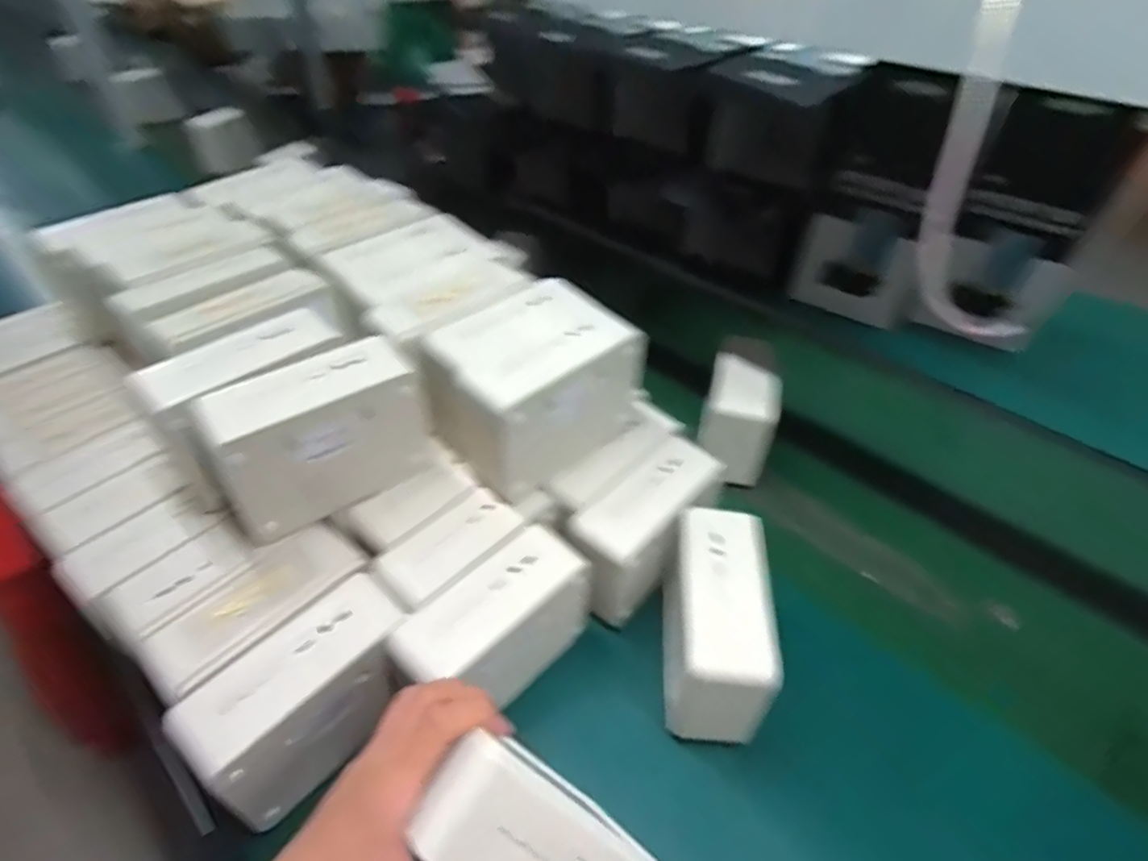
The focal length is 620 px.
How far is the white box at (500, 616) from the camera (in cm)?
45.3
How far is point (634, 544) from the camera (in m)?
0.487
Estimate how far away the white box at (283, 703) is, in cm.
41.0
